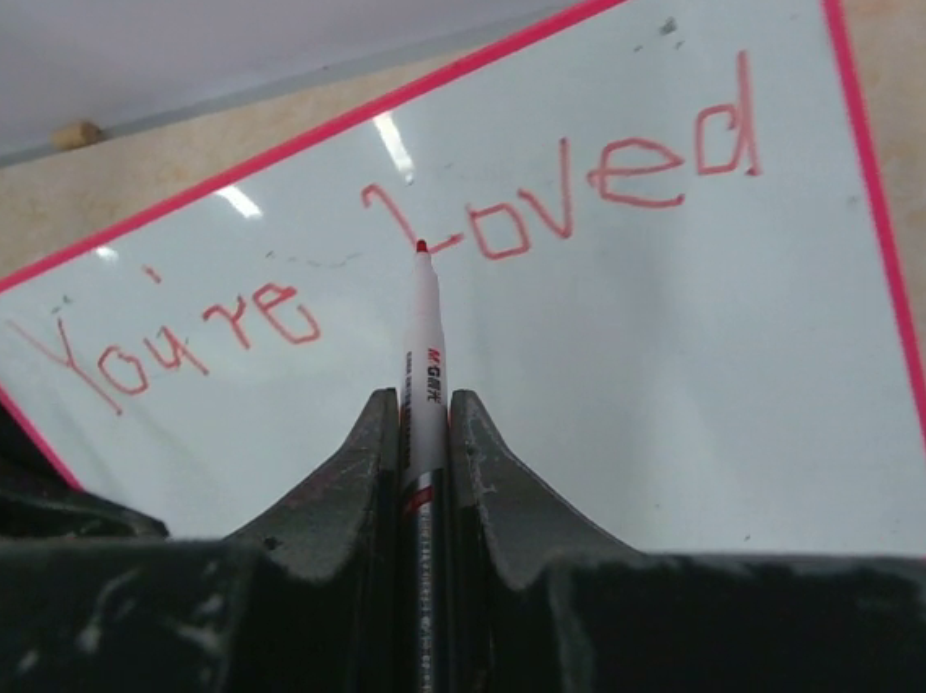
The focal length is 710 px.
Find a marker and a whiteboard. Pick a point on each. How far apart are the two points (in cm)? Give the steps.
Marker: at (428, 363), depth ≈ 13.9 cm
Whiteboard: at (625, 165), depth ≈ 26.5 cm
Difference in the image plane ≈ 9.6 cm
Depth difference = 26.5 - 13.9 = 12.6 cm
Distance = sqrt(difference in the image plane^2 + depth difference^2) = sqrt(9.6^2 + 12.6^2) = 15.8 cm
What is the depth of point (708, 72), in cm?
24.6
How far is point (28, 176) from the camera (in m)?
0.79
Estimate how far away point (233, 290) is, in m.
0.32
